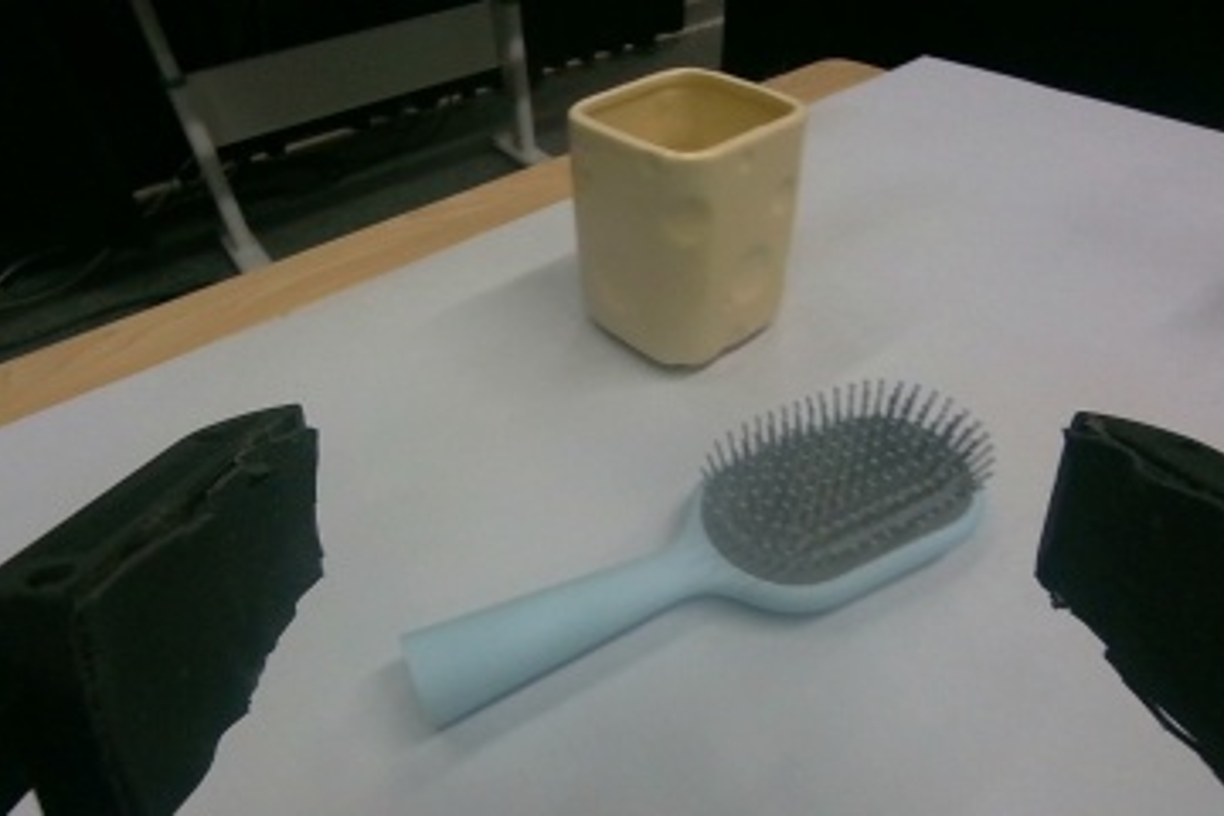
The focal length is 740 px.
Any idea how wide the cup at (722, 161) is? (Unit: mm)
99 millimetres.
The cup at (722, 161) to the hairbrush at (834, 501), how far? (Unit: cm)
13.6 centimetres.
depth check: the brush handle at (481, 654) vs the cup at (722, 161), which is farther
The cup.
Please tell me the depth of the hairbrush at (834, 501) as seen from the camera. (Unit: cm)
26.1 centimetres.
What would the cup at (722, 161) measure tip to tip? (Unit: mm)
140 millimetres.
